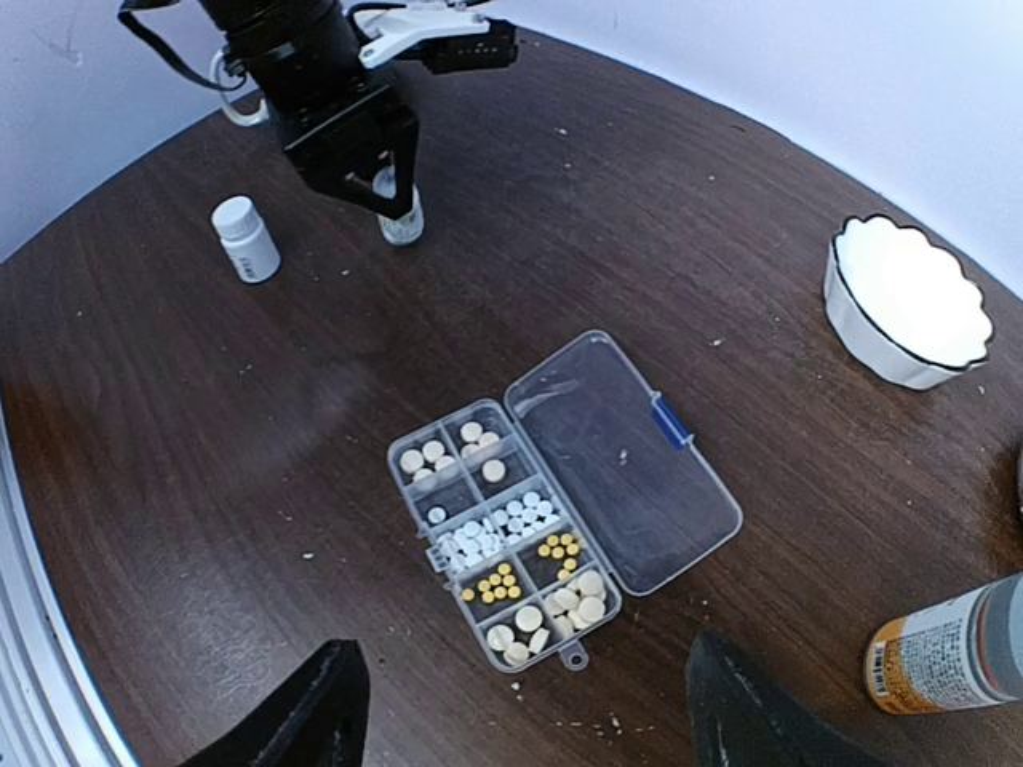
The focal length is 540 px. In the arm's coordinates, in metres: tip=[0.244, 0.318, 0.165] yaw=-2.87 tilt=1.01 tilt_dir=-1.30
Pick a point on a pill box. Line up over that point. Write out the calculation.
Pill box: at (592, 440)
Spot straight below the gripper: (531, 688)
Gap right in the picture: about 0.035 m
Gap up in the picture: about 0.128 m
Picture right, in the arm's axes = (cos(yaw), sin(yaw)) = (cos(-2.87), sin(-2.87)) = (-0.963, -0.268)
Picture up, in the arm's axes = (-sin(yaw), cos(yaw)) = (0.268, -0.963)
Move = gap right * picture right + gap up * picture up = 0.035 * (-0.963, -0.268) + 0.128 * (0.268, -0.963) = (0.001, -0.133) m
New position = tip + move = (0.244, 0.318) + (0.001, -0.133) = (0.245, 0.185) m
Length of the move = sqrt(0.001^2 + (-0.133)^2) = 0.133 m
Lined up before moving (within 0.02 m)? 0.133 >= 0.02, so no
